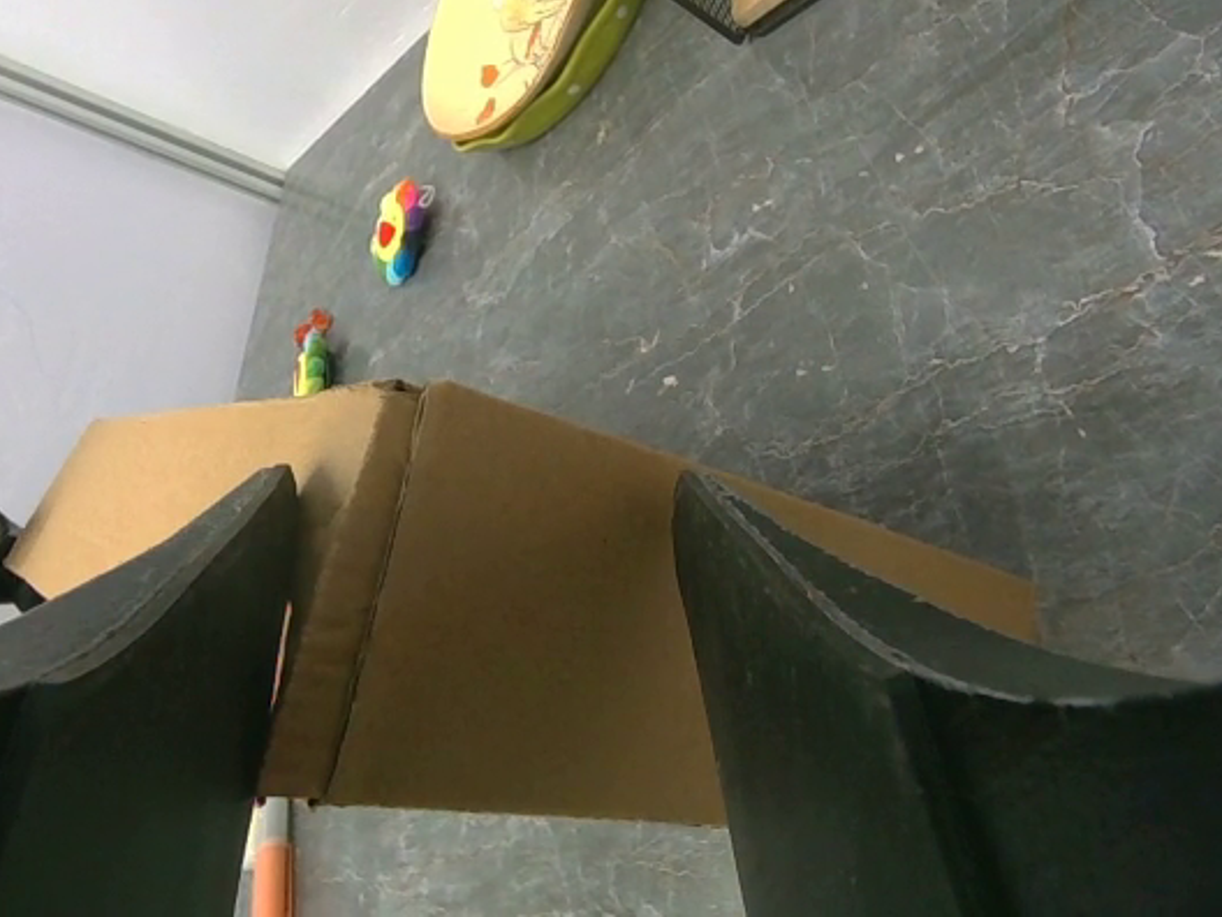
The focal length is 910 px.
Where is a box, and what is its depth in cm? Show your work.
Location: (489, 651)
Edges: (360, 803), (382, 384)
Span in the image = sqrt((382 - 360)^2 + (803 - 384)^2) = 420 px
Real span ≈ 5.8 cm
Distance from the camera = focal length * real span / span in the image = 910 * 5.8 / 420 = 12.6 cm
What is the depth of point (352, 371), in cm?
63.6
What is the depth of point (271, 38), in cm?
78.7
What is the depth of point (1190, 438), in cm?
20.5
